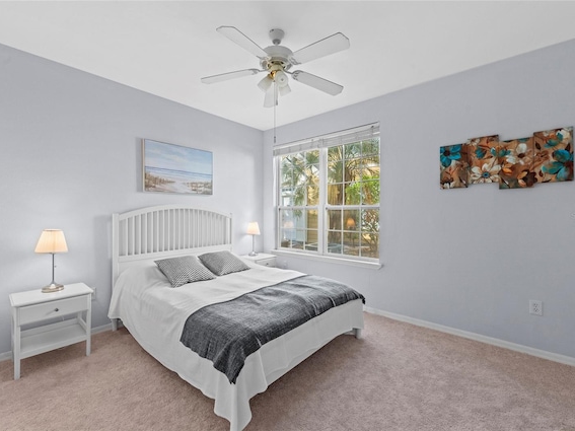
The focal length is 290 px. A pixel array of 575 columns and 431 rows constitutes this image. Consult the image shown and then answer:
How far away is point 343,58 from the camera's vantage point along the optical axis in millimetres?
2635

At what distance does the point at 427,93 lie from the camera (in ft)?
10.4

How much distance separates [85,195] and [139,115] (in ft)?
3.52

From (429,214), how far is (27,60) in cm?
409

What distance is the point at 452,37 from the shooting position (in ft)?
7.69

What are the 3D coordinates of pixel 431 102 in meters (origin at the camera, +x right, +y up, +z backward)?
(1.53, 1.20, -3.14)

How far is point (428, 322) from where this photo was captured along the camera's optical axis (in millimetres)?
3198

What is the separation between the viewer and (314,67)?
2.78 m

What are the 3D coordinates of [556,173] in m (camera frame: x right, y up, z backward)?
(2.23, 0.35, -2.47)

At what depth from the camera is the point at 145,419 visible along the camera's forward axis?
1.76m

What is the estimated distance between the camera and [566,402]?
198 centimetres

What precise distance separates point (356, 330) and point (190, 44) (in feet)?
9.81

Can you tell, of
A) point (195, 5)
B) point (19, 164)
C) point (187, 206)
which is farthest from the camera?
point (187, 206)

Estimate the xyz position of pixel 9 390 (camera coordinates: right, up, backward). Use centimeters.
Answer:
(-193, -122, -200)

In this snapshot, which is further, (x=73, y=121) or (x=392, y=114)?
(x=392, y=114)

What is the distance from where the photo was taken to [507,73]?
2.69 m

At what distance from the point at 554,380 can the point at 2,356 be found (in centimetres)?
437

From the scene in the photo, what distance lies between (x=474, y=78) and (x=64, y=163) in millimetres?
4014

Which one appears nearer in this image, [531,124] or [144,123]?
[531,124]

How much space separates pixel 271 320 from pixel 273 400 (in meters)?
0.51

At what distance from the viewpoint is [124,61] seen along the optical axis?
266 cm

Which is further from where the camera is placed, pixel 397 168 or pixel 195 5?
pixel 397 168

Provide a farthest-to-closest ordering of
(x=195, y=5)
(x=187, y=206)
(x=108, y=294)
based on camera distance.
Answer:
(x=187, y=206) → (x=108, y=294) → (x=195, y=5)
